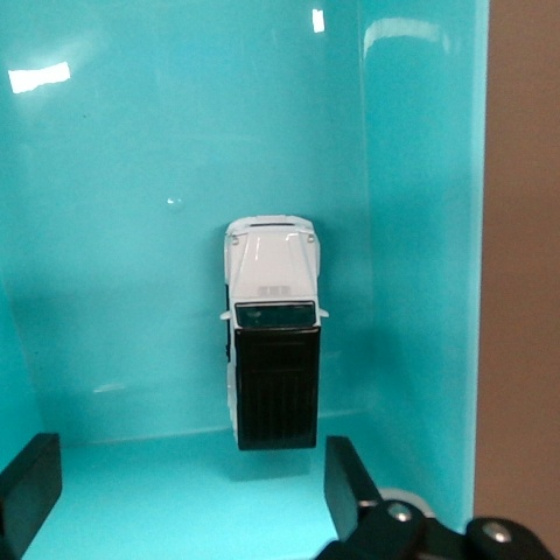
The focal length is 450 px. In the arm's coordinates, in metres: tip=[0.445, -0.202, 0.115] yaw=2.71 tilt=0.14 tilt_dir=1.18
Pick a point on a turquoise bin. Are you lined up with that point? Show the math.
Turquoise bin: pixel (58, 156)
Where the gripper would land: (205, 330)
Offset right in the picture ≈ -0.078 m
Offset up in the picture ≈ 0.104 m
Picture right, in the arm's axes = (cos(yaw), sin(yaw)) = (cos(2.71), sin(2.71)) = (-0.908, 0.418)
Picture up, in the arm's axes = (-sin(yaw), cos(yaw)) = (-0.418, -0.908)
Move = offset right · picture right + offset up · picture up = -0.078 · (-0.908, 0.418) + 0.104 · (-0.418, -0.908) = (0.027, -0.127) m
New position = tip + move = (0.445, -0.202) + (0.027, -0.127) = (0.472, -0.329) m
Distance to move = √(0.027² + (-0.127)²) = 0.130 m
Lined up (within 0.02 m)? 0.130 ≥ 0.02, so no
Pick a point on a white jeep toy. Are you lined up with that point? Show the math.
White jeep toy: pixel (272, 315)
Where the gripper would land: (205, 330)
Offset right in the picture ≈ 0.035 m
Offset up in the picture ≈ 0.024 m
Picture right, in the arm's axes = (cos(yaw), sin(yaw)) = (cos(2.71), sin(2.71)) = (-0.908, 0.418)
Picture up, in the arm's axes = (-sin(yaw), cos(yaw)) = (-0.418, -0.908)
Move = offset right · picture right + offset up · picture up = 0.035 · (-0.908, 0.418) + 0.024 · (-0.418, -0.908) = (-0.042, -0.007) m
New position = tip + move = (0.445, -0.202) + (-0.042, -0.007) = (0.403, -0.209) m
Distance to move = √((-0.042)² + (-0.007)²) = 0.043 m
Lined up (within 0.02 m)? 0.043 ≥ 0.02, so no
